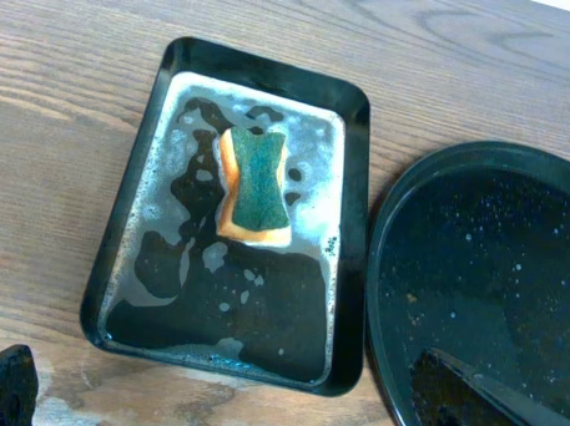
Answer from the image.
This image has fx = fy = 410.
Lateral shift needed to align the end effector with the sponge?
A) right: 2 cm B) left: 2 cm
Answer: A
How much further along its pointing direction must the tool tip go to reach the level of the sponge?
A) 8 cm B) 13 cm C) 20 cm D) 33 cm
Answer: C
